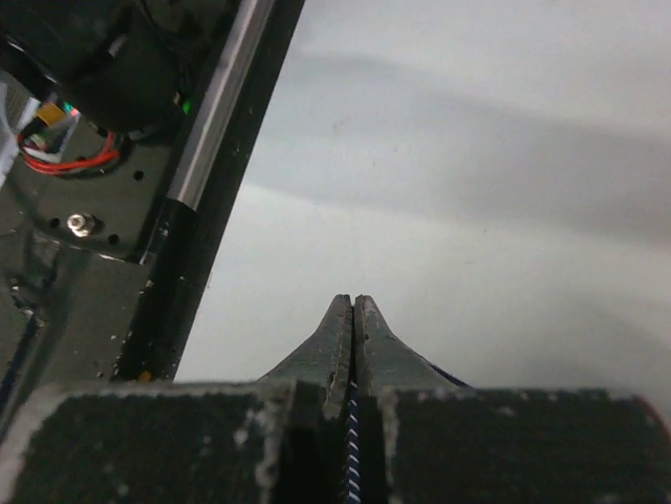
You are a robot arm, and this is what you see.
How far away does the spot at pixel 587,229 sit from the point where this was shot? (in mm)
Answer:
237 mm
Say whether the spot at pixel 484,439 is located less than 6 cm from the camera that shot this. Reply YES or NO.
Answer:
YES
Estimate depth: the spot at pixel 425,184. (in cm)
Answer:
25.7 cm
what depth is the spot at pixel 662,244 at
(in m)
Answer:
0.229 m
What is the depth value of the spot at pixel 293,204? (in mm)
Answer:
265 mm
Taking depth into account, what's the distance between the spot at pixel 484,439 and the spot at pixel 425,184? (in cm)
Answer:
23.5 cm
